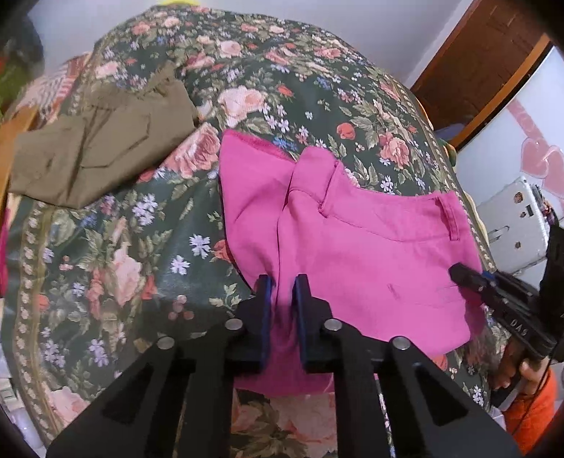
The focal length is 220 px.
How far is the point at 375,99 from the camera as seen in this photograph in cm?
28.3

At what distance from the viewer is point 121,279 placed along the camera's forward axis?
142 millimetres

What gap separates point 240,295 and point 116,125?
0.959 ft

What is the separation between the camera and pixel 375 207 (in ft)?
0.59

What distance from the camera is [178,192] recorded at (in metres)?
0.17

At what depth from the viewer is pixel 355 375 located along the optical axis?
0.170 feet

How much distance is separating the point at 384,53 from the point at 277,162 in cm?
207.5

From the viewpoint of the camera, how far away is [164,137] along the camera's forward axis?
0.641 feet

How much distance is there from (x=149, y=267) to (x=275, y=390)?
0.11m

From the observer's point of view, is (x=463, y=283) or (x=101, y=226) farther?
(x=101, y=226)

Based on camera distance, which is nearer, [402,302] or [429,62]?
[402,302]

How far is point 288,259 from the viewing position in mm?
127

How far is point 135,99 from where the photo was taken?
9.27 inches

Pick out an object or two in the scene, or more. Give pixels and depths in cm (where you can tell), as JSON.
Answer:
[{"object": "wooden door", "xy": [481, 51]}, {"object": "floral bedspread", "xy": [145, 246], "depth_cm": 14.2}, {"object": "white appliance", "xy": [514, 225]}, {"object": "pink pants", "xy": [358, 243], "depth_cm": 14.7}]

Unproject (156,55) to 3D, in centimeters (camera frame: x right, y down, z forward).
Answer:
(-24.8, -33.9, 28.3)

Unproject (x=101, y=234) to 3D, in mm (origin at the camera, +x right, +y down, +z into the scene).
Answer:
(-204, 7, 191)

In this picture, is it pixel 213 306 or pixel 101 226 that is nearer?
pixel 213 306

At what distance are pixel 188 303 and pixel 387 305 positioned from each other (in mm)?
128
